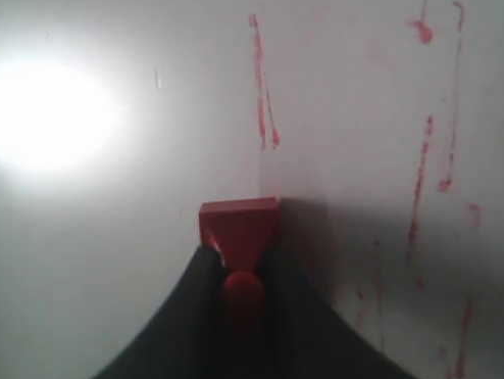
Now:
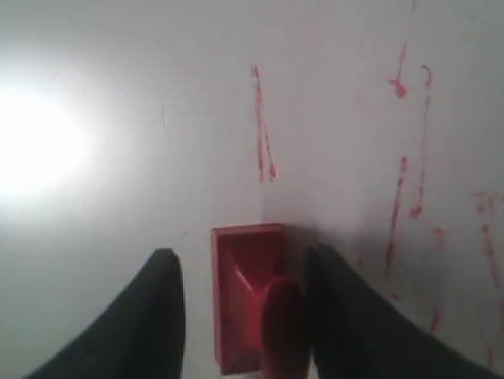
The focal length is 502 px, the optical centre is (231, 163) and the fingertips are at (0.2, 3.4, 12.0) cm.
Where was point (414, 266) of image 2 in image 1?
[443, 249]
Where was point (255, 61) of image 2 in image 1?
[254, 8]
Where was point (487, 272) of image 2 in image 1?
out of view
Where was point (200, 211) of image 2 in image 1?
[197, 184]
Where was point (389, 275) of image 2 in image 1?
[412, 259]
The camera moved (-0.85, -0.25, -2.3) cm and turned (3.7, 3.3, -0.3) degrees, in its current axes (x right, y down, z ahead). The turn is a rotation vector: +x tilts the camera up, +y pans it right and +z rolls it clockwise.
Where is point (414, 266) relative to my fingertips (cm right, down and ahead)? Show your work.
In image 1: (443, 249)
Lens distortion: small, but the shift is too small to rely on once the turn is undone
Depth ≈ 12.3 cm
Right of the camera = (x - centre x) * depth / focal length = (414 - 231) * 12.3 / 502 = 4.5 cm
Down from the camera = (y - centre y) * depth / focal length = (266 - 163) * 12.3 / 502 = 2.5 cm
Offset = (right, down, depth) - fingertips = (4.5, 2.5, 12.3) - (0.2, 3.4, 12.0) = (4.3, -0.9, 0.3) cm
Between the fingers? maybe
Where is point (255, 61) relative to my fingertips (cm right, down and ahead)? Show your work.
In image 1: (254, 8)
Lens distortion: small
With the camera's turn undone = (254, 8) rotated by (-3.7, -3.3, 0.3) degrees = (226, 43)
Disparity in x = 226 - 255 = -29 px
Pixels from centre = 226 - 231 = -5 px
Depth = (focal length * move right - pixels from centre * move ahead) / disparity = (502 * (-0.85) - (-5) * (-2.3)) / (-29) = (-426.7 - 11.5) / (-29) = -438.2 / (-29) = 15.1 cm
Right of the camera = (x - centre x) * depth / focal length = (255 - 231) * 15.1 / 502 = 0.7 cm
Down from the camera = (y - centre y) * depth / focal length = (61 - 163) * 15.1 / 502 = -3.1 cm
Offset = (right, down, depth) - fingertips = (0.7, -3.1, 15.1) - (0.2, 3.4, 12.0) = (0.5, -6.5, 3.1) cm
Between the fingers? no
